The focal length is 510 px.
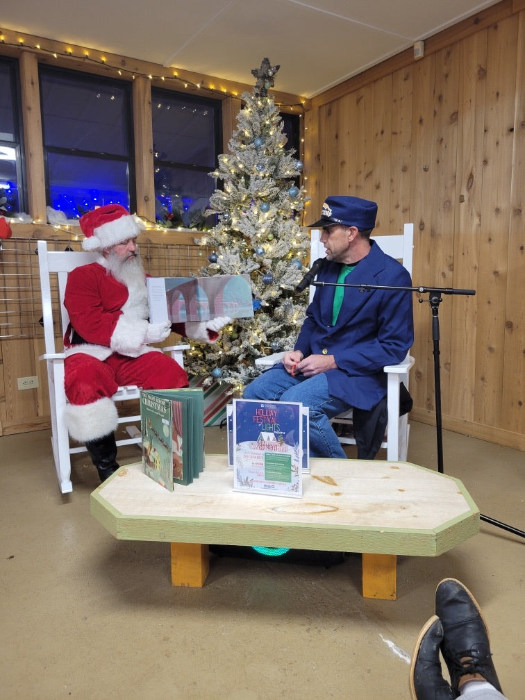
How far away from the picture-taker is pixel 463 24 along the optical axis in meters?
2.76

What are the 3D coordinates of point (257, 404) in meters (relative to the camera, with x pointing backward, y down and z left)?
(-1.41, 0.15, 0.01)

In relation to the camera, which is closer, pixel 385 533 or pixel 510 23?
pixel 385 533

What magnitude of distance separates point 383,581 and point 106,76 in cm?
339

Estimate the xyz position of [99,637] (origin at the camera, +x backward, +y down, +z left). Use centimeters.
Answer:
(-131, 75, 42)

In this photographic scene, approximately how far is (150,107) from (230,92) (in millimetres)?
630

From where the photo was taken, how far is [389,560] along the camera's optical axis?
143 cm

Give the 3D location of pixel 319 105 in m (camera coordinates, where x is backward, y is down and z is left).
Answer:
(-3.86, -1.86, -0.43)

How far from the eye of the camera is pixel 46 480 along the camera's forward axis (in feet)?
7.75

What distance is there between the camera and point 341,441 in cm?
204

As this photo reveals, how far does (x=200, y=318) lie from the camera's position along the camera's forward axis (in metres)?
2.45

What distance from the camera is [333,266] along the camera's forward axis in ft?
6.84

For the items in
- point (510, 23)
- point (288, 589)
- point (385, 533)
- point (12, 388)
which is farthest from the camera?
point (12, 388)

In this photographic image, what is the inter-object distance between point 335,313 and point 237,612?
3.76 ft

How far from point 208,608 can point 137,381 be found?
1141 millimetres

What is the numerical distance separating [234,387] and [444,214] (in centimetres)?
161

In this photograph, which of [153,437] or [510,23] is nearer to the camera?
[153,437]

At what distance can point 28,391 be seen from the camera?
308 cm

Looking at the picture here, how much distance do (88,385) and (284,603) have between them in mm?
1159

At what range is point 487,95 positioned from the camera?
270 cm

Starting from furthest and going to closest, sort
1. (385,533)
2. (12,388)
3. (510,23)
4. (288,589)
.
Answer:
(12,388), (510,23), (288,589), (385,533)

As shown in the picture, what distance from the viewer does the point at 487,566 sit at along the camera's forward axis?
63.6 inches

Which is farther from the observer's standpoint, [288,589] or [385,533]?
[288,589]
